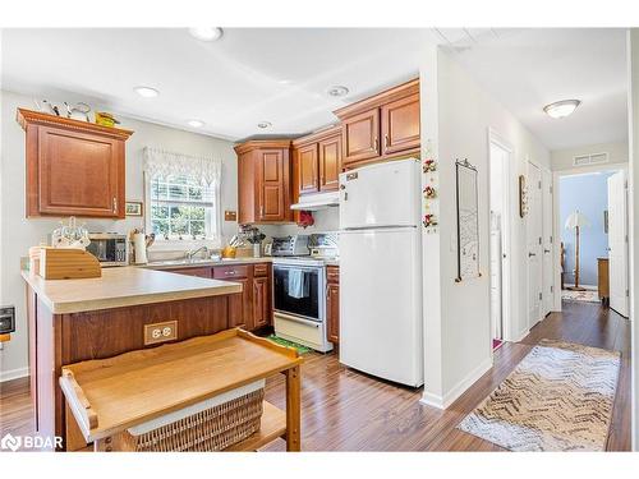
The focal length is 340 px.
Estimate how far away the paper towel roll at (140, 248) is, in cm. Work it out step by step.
Edges: (138, 232), (141, 263)
True span ≈ 30.1 cm
Span in the image = sqrt((141 - 138)^2 + (263 - 232)^2) = 31 px
Distance from the camera = focal length * true span / span in the image = 340 * 30.1 / 31 = 330.1 cm
